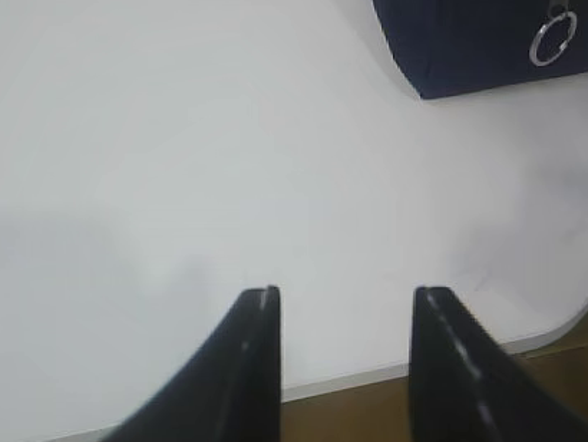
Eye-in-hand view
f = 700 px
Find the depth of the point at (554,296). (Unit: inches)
13.3 in.
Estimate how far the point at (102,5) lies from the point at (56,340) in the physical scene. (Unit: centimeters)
Approximately 25.6 cm.
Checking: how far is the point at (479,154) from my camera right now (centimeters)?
Close to 38.9 cm.
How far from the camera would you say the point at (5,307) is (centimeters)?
That's 37.9 cm.
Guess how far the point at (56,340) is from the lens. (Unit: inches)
Approximately 14.4 in.
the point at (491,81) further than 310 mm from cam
yes
